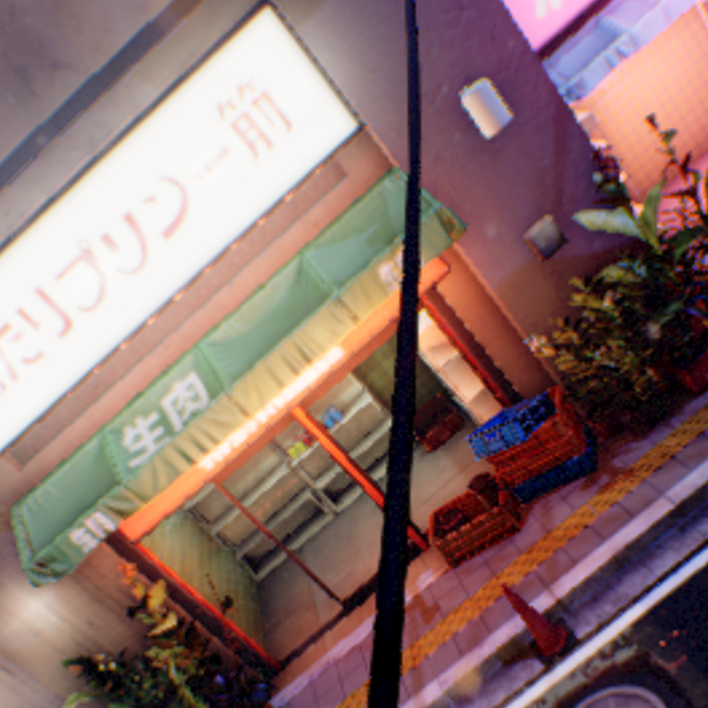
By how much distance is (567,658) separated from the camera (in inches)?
284

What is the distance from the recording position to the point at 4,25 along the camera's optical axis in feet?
25.1

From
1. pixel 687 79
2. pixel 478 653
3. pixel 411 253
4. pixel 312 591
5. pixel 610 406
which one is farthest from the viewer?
pixel 687 79

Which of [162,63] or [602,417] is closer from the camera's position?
[162,63]

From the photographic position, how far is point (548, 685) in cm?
712

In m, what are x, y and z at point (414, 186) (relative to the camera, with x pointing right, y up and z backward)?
(0.15, 0.40, -2.21)

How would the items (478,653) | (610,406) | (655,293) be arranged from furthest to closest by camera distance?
(610,406) → (655,293) → (478,653)

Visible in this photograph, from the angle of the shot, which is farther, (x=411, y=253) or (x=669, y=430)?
(x=669, y=430)

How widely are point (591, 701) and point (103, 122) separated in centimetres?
646

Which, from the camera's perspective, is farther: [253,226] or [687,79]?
[687,79]

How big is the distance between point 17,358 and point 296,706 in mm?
4659

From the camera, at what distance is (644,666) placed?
21.6 feet

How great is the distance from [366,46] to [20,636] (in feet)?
22.9

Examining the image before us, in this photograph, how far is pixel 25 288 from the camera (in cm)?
822

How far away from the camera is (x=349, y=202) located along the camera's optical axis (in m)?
8.69

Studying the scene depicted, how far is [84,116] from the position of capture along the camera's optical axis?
7.91m

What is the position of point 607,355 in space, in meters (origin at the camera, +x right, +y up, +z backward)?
(2.43, -0.06, -8.21)

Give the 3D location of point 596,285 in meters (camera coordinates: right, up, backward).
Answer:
(2.40, 0.61, -8.57)

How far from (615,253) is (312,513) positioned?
6099 mm

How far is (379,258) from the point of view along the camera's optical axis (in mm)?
7838

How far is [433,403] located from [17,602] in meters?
6.20

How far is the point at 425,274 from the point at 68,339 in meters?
3.55

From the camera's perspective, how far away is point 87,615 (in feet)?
30.3
